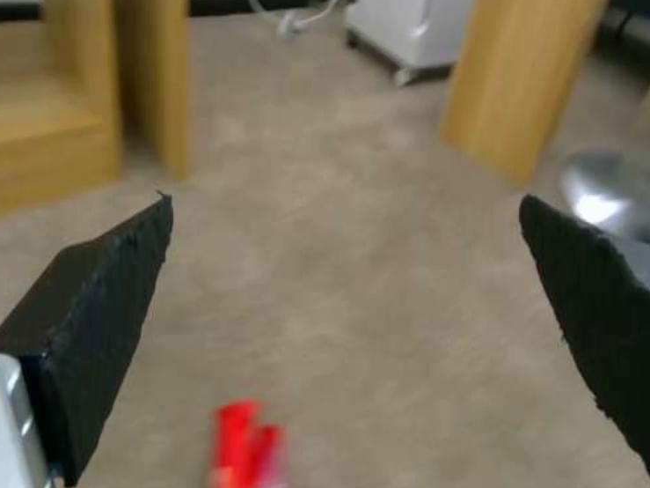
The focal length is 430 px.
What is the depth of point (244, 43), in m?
1.25
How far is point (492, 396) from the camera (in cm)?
58.2
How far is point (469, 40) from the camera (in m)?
0.94
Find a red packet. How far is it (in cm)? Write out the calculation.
Location: (247, 456)
Endpoints: (215, 445), (281, 448)
Size in pixels = sqrt((281 - 215)^2 + (448 - 445)^2) = 66 px
Actual size: about 6.9 cm
Distance from the camera = focal length * actual size / size in pixels = 430 * 6.9 / 66 = 45.0 cm
